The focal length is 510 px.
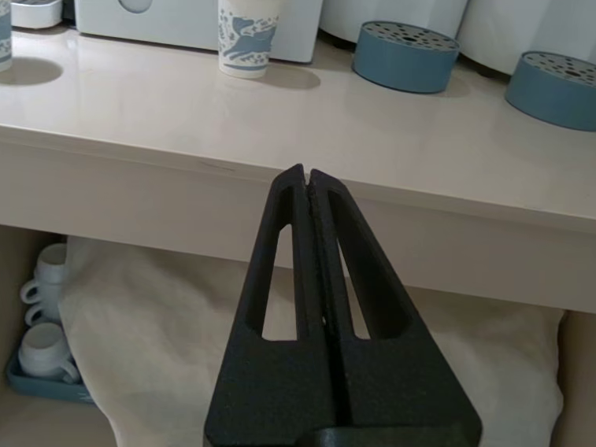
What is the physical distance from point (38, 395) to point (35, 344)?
8.0 centimetres

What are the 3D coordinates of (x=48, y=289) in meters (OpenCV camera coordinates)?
(-0.357, 0.093, 0.714)

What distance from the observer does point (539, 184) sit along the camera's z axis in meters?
0.454

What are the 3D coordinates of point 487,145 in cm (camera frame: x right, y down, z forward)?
(18.1, -7.5, 50.4)

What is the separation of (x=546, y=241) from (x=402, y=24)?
0.353m

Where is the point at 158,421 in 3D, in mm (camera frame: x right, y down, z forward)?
(-189, 268, 694)

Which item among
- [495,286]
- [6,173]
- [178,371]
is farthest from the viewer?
[178,371]

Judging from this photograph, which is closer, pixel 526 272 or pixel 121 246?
pixel 526 272

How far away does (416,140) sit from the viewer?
486 mm

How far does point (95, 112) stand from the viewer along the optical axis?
0.420m

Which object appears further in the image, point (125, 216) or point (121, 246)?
point (121, 246)

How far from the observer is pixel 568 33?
0.632 meters

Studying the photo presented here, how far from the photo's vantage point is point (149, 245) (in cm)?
45.2

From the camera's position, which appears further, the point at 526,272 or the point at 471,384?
the point at 471,384

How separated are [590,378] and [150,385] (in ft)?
1.939

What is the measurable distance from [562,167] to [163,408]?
56.4 cm

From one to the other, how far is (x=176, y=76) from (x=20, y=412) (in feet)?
1.746

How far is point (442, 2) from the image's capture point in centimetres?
65.0

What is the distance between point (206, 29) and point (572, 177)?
1.337 ft

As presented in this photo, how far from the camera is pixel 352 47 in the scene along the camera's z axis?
27.85 inches

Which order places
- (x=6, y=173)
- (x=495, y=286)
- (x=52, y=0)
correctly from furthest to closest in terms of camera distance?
(x=52, y=0), (x=495, y=286), (x=6, y=173)

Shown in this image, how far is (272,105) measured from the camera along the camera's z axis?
49.6 centimetres

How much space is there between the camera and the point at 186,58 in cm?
56.5
